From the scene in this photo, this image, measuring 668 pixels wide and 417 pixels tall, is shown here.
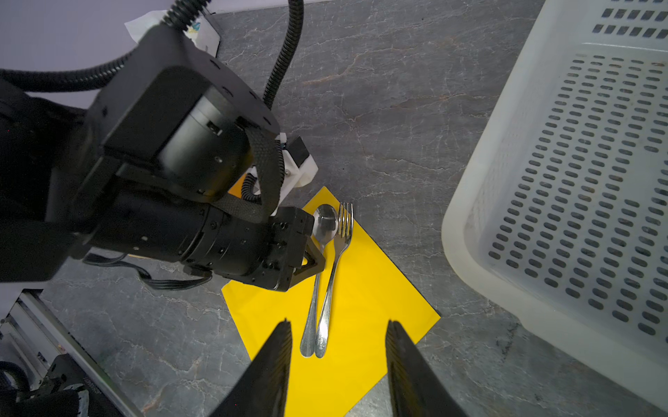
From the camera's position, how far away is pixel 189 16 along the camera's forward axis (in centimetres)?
12.1

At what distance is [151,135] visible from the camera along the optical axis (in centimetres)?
10.7

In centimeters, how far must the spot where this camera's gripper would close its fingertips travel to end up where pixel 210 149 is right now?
10.1

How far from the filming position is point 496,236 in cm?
23.8

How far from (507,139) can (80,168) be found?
27.0 cm

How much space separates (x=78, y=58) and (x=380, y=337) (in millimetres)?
742

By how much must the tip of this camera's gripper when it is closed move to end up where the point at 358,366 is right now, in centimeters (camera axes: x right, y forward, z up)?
(2.3, 15.1, -11.2)

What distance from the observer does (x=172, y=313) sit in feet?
1.125

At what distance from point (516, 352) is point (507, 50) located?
335 mm

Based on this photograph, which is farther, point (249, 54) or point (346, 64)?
point (249, 54)

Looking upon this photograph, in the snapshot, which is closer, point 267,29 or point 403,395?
point 403,395

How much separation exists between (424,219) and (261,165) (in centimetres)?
20.5

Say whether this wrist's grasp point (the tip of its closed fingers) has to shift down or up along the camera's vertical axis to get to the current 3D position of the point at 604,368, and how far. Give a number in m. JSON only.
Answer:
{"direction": "down", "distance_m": 0.031}

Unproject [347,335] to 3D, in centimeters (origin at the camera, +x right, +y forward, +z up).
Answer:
(1.1, 25.8, -13.9)

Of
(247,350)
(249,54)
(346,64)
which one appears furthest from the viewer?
(249,54)

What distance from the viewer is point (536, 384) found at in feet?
0.654

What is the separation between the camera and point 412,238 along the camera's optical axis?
0.887 ft

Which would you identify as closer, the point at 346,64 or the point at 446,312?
the point at 446,312

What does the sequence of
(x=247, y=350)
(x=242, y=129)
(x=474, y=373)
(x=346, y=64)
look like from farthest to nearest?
(x=346, y=64) → (x=247, y=350) → (x=474, y=373) → (x=242, y=129)

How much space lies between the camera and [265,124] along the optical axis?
0.436 ft

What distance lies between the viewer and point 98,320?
1.269 ft

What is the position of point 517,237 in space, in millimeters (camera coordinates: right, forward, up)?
(179, 233, -34)

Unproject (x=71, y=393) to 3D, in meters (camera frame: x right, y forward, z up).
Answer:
(-0.366, 0.323, -0.249)

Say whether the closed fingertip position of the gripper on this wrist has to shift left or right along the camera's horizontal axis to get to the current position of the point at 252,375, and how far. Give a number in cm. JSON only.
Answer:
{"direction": "left", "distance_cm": 2.4}

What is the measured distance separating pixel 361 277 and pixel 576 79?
0.321m

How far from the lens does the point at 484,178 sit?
0.169 metres

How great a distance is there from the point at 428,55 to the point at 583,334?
0.351 meters
